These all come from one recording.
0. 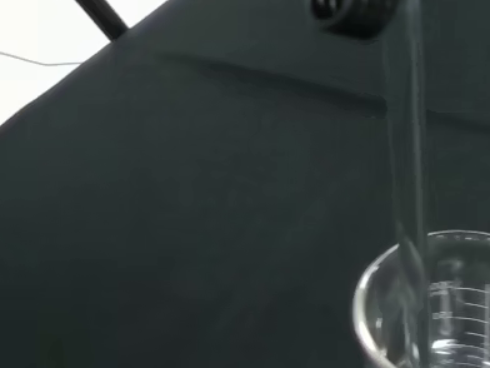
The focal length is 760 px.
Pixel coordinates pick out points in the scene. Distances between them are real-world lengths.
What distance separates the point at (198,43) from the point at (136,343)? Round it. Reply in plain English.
It comes to 27 centimetres.
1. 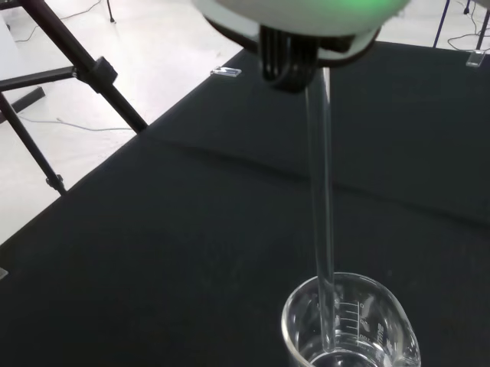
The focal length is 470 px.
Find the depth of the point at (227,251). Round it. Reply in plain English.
Depth: 43 centimetres.
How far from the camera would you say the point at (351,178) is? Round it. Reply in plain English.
That's 49 centimetres.
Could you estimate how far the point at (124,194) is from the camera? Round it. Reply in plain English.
The point at (124,194) sits about 51 centimetres away.
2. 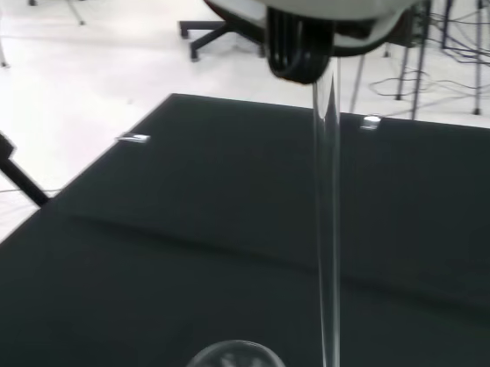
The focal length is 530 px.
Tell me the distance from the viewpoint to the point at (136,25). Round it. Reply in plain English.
Around 321 centimetres.
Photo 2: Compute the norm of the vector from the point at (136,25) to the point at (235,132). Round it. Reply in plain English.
I get 265 centimetres.
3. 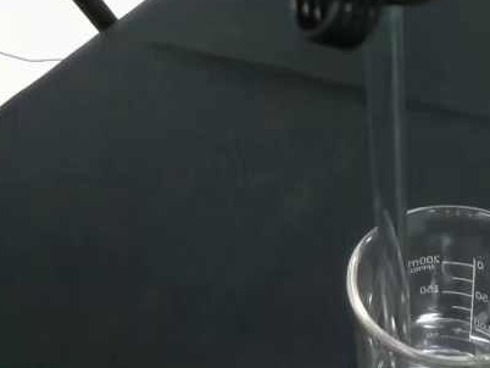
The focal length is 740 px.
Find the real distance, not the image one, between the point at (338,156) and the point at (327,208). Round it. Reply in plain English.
Around 4 centimetres, point to point.
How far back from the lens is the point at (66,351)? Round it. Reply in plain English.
I'd say 36 centimetres.
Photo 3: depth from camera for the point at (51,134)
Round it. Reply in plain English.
Estimated at 50 centimetres.
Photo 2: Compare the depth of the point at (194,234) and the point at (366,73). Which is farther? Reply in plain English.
The point at (366,73) is further.
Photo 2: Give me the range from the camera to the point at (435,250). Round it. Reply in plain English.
55 centimetres from the camera.
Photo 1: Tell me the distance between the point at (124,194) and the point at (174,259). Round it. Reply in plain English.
Looks like 12 centimetres.
